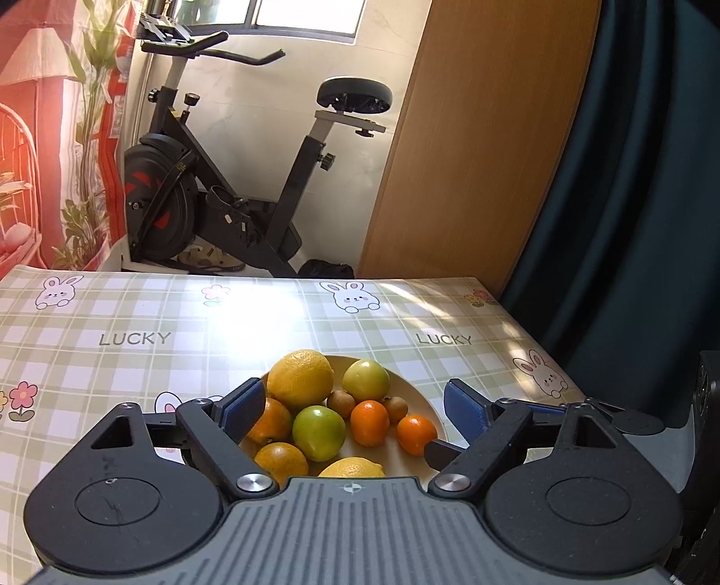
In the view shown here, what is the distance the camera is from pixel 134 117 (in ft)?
3.37

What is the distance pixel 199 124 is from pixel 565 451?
4.748ft

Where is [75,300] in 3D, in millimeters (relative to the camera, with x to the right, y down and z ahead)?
(-368, -5, 338)

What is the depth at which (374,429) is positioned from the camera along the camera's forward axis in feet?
0.89

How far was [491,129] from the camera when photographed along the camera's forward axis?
1.611 feet

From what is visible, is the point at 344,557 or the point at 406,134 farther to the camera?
the point at 406,134

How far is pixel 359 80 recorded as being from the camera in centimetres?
65.8

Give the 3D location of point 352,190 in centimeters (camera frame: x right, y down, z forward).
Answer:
(-0.1, -43.5, 123.6)

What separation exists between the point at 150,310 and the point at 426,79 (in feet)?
1.80

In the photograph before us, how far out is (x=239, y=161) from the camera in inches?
46.85

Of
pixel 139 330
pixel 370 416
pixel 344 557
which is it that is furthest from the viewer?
pixel 139 330

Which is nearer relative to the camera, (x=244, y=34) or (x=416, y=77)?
(x=416, y=77)

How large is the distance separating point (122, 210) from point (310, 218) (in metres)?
0.71

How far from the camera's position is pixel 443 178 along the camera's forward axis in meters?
0.56

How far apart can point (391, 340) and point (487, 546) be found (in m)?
0.38

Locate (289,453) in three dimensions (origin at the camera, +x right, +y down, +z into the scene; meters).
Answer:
(-0.046, 0.109, 0.227)

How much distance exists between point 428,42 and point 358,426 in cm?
58.0

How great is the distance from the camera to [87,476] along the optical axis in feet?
0.16

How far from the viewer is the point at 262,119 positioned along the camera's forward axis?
1.10 meters

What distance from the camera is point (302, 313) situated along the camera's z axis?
0.43 metres

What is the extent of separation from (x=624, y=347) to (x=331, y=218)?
1.11m

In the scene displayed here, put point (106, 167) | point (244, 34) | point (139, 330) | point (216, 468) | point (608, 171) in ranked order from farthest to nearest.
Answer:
point (244, 34) > point (106, 167) > point (608, 171) > point (139, 330) > point (216, 468)

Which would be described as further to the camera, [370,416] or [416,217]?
[416,217]
